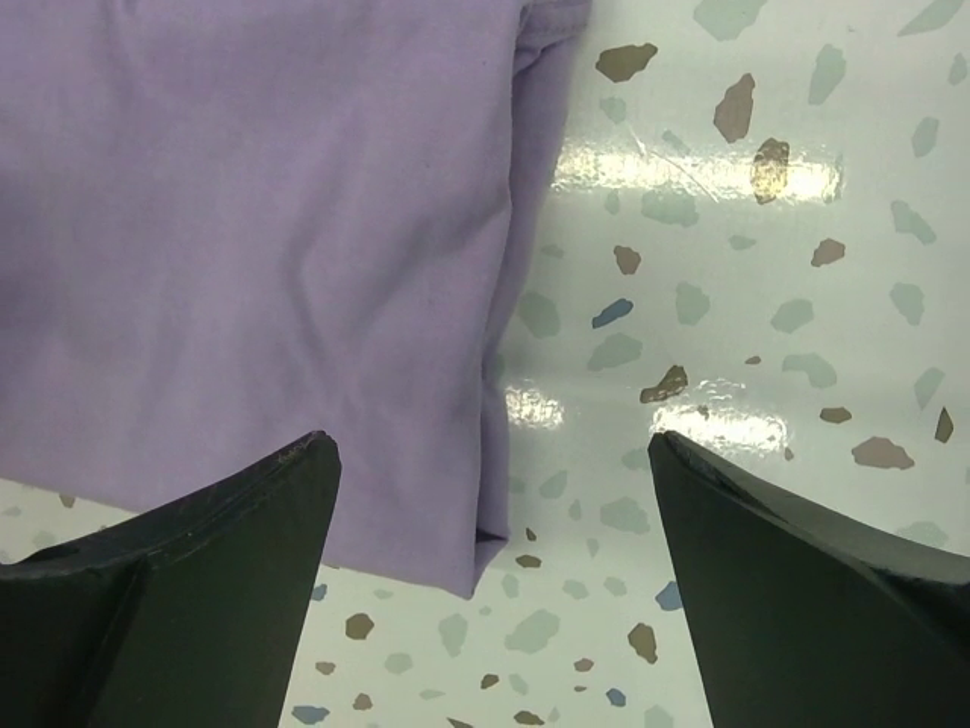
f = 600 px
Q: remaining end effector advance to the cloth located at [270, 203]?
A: Roughly 9 cm.
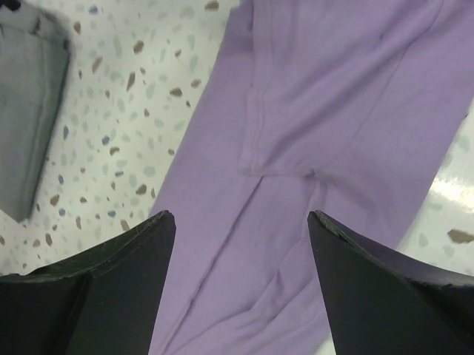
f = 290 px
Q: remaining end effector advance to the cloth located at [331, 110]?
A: Roughly 15 cm.
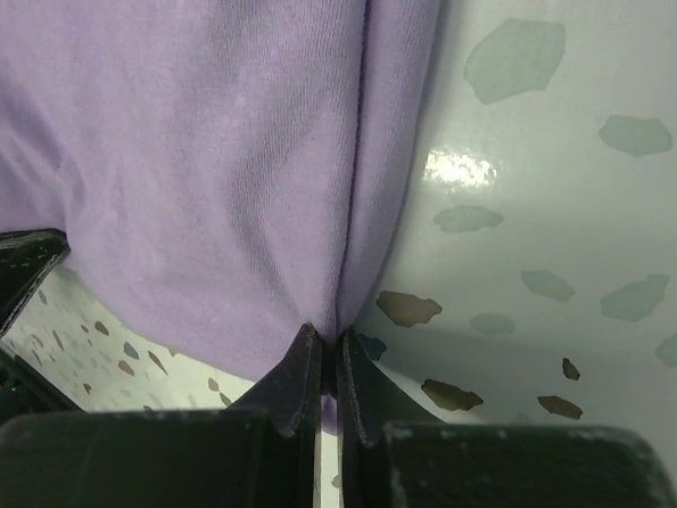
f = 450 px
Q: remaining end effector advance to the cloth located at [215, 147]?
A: Roughly 4 cm.
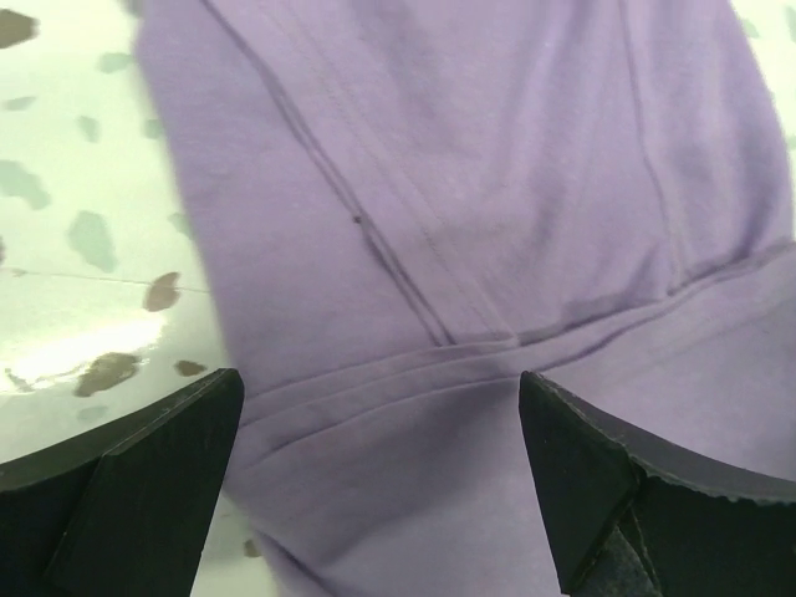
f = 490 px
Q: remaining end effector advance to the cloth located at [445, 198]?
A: Roughly 7 cm.
